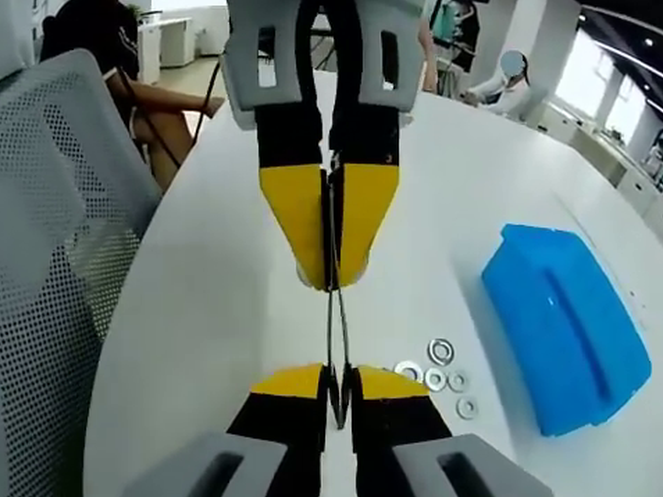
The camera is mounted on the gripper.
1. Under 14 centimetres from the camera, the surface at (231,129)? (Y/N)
N
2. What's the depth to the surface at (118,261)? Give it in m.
~0.199 metres
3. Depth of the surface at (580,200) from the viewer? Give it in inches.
~16.8 inches
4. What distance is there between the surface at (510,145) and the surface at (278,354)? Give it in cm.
~64.0 centimetres
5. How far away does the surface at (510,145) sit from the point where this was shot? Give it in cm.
~53.6 centimetres
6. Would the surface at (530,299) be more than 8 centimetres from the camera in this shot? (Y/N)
Y
